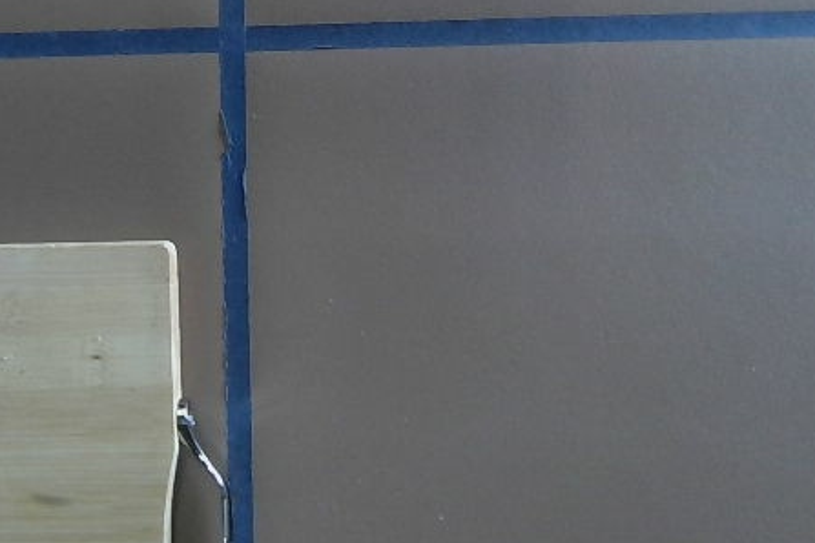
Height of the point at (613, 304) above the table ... 0.0 cm
